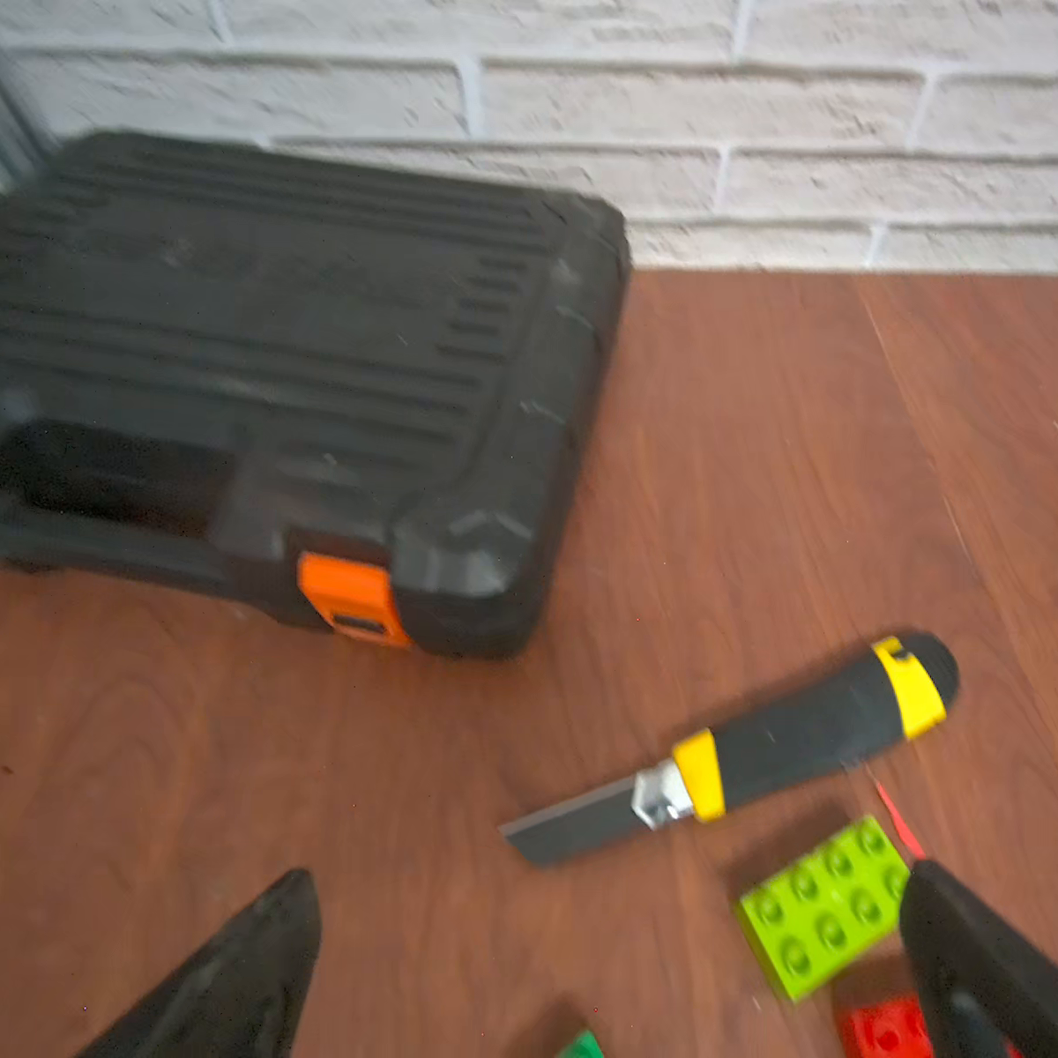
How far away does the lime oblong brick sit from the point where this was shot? Around 8.6 in.
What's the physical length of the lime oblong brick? Around 2.6 in.
